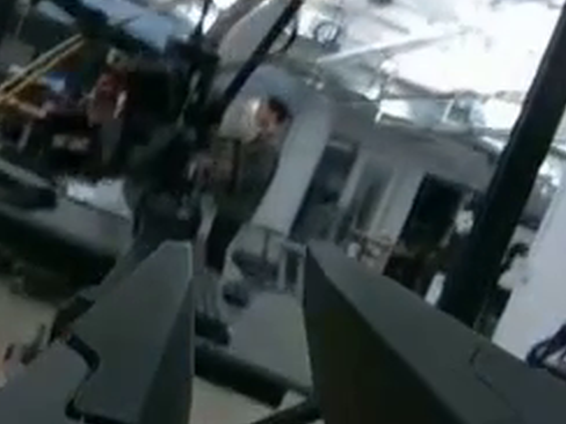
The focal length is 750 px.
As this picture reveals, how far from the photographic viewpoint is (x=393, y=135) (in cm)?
482.3

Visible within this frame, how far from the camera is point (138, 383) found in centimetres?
6.6

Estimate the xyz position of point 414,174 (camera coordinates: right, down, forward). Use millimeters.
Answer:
(801, -242, 4857)

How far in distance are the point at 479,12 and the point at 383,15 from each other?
0.579 metres

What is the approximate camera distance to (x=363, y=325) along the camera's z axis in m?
0.084

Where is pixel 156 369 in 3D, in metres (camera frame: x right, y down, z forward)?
(-0.012, 0.014, 0.070)

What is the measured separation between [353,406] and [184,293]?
0.90 inches

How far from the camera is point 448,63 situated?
188.21 inches

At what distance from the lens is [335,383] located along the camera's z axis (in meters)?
0.095

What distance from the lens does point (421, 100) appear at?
4808 mm

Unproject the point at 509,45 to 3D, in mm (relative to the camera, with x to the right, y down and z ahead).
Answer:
(1382, -1043, 4793)

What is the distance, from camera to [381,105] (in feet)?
15.928

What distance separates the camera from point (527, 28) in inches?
188.82

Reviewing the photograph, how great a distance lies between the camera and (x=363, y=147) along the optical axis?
480.9 cm
